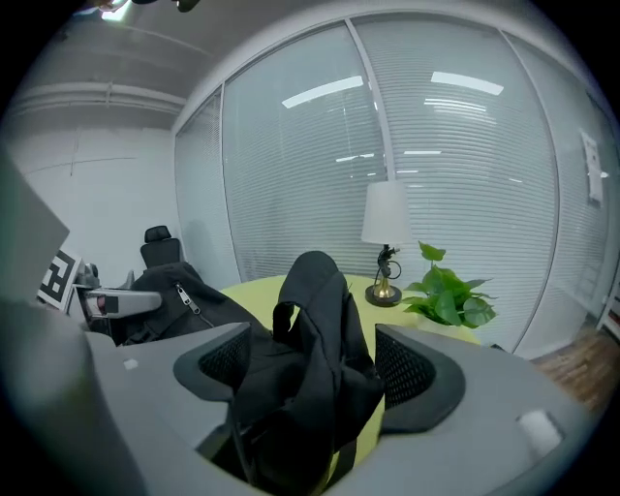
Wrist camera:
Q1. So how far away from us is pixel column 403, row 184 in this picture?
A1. about 348 millimetres

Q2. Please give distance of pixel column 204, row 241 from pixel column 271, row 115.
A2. about 1207 millimetres

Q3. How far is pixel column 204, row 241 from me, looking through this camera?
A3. about 1235 millimetres

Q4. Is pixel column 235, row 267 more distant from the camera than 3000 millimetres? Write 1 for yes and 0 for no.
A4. 0

